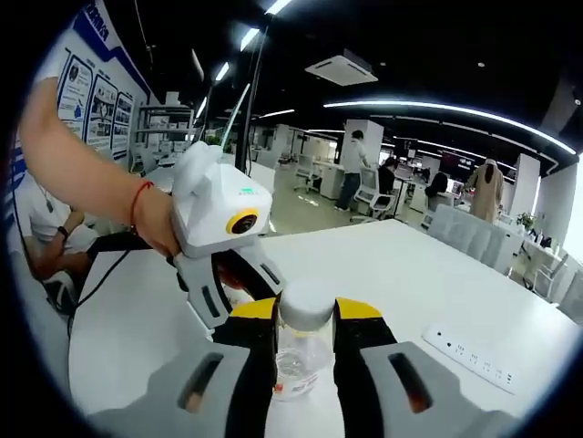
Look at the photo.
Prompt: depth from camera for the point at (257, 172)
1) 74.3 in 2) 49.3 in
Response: 1)

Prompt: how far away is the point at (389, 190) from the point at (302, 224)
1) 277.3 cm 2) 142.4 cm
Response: 2)

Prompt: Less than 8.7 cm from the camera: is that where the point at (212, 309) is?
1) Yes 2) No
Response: 2)

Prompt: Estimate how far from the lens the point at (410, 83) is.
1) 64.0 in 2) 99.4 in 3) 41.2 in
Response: 2)

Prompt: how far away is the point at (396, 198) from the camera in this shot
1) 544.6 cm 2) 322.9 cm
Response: 2)

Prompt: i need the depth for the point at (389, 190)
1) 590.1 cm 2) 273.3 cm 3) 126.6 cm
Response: 2)

